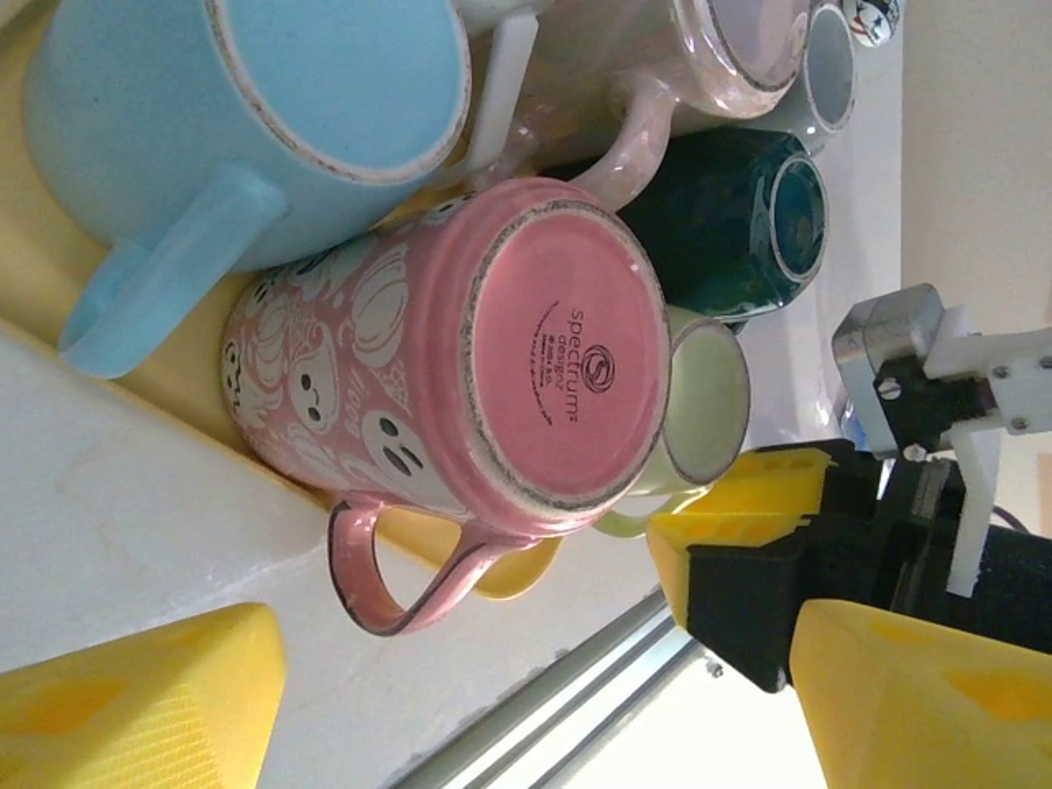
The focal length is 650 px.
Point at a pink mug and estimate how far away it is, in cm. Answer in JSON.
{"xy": [462, 365], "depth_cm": 13.0}
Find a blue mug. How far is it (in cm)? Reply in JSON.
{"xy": [217, 138], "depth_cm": 11.7}
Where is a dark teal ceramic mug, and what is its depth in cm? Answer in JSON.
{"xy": [729, 221], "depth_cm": 22.9}
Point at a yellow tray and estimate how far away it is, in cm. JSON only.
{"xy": [50, 258], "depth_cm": 17.7}
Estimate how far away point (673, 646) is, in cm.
41.6
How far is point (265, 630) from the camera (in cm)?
9.0
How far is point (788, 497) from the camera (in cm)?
24.5
